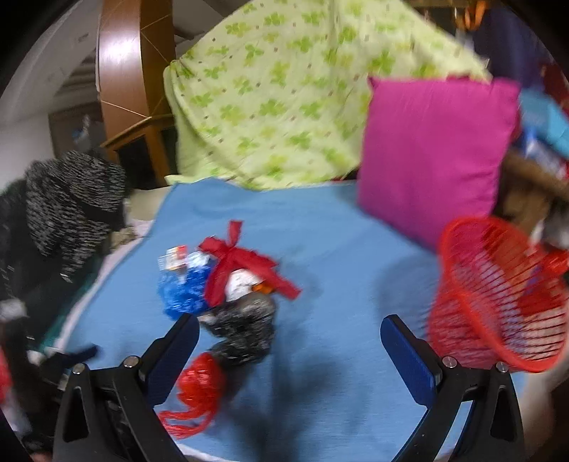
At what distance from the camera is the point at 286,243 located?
1.541 feet

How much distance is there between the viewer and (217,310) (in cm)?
28.4

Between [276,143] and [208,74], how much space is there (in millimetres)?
560

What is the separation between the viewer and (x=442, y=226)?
0.321 metres

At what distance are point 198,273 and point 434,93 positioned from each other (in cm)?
53.2

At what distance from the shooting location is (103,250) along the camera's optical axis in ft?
1.902

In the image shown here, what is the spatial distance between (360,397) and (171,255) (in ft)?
1.451

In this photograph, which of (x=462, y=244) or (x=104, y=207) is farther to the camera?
(x=104, y=207)

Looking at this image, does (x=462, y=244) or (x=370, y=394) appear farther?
(x=462, y=244)

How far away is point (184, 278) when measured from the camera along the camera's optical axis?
326mm

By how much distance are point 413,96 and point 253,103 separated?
2.677ft

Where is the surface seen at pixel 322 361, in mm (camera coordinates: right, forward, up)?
(44, 251, -141)

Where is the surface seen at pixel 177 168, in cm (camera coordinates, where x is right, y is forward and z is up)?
(-62.8, 106.5, 46.4)

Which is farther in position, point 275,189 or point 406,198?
point 275,189

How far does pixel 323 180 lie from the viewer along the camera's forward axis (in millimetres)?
876

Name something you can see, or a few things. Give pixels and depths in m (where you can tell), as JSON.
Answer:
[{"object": "red mesh basket", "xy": [498, 295]}, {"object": "black bag", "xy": [245, 331], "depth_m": 0.266}]

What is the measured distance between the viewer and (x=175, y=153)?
3.347ft

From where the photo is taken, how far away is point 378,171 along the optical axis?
0.431 m
